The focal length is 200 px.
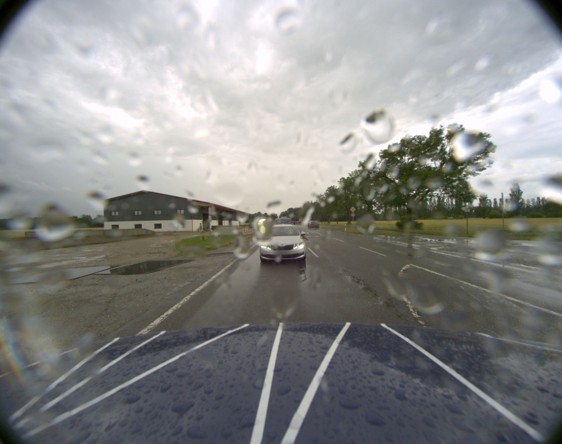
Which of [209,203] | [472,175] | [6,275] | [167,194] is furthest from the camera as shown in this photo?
[209,203]

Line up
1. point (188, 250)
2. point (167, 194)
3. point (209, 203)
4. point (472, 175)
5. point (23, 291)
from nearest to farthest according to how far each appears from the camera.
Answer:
point (23, 291), point (188, 250), point (472, 175), point (167, 194), point (209, 203)

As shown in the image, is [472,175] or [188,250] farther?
[472,175]

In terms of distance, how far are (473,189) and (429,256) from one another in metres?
17.9

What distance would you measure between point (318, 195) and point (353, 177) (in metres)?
15.0

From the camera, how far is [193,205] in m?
50.7

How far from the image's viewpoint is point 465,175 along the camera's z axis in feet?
71.3

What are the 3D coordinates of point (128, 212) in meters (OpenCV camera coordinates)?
(-38.66, -3.04, 49.80)

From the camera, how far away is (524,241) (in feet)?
47.1

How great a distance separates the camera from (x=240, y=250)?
39.1ft

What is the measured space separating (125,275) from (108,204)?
186 feet

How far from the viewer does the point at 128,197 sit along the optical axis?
49.8 meters

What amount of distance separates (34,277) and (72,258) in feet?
20.6

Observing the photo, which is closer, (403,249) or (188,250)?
(403,249)

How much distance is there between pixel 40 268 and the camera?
10893 mm

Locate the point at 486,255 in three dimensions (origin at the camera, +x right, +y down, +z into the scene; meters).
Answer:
(9.19, 1.42, 8.87)

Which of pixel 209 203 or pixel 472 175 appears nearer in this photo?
pixel 472 175

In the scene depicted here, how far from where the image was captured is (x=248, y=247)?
1296 centimetres

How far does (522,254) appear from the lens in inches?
362

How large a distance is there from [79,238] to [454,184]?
54710 millimetres

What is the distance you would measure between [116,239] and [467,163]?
4610 cm

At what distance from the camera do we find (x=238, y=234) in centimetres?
3677

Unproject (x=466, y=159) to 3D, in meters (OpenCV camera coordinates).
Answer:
(22.83, -8.07, 24.45)
